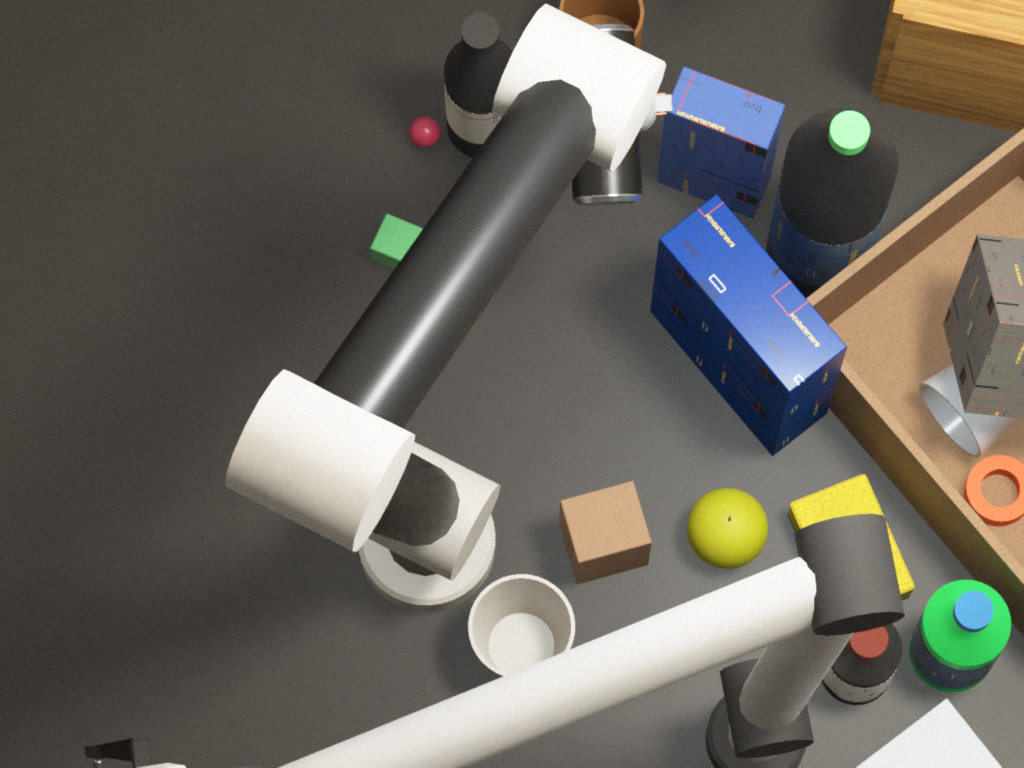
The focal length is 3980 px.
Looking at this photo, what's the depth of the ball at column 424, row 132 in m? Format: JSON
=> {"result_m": 3.31}
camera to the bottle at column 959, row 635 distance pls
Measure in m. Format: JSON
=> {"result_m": 3.09}
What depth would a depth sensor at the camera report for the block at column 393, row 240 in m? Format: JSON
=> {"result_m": 3.28}
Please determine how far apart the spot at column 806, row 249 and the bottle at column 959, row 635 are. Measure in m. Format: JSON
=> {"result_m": 0.34}
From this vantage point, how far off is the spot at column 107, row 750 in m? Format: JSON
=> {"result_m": 2.90}
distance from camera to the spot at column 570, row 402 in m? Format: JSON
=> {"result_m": 3.28}
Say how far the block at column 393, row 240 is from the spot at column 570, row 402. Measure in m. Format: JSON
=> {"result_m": 0.20}
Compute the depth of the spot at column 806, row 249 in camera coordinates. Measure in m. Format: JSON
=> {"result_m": 3.18}
